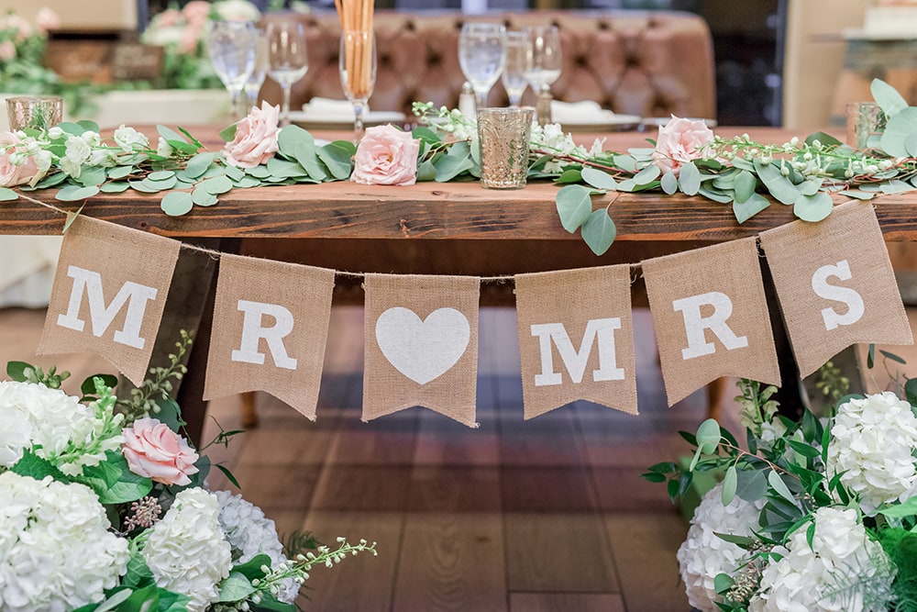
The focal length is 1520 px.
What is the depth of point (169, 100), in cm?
454.1
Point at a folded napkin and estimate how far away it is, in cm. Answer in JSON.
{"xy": [579, 112], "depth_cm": 336.1}
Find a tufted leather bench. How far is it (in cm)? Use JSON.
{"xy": [589, 61], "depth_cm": 430.3}
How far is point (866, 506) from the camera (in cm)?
237.9
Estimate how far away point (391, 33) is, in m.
4.291
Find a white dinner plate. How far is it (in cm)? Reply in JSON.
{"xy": [343, 121], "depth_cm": 331.4}
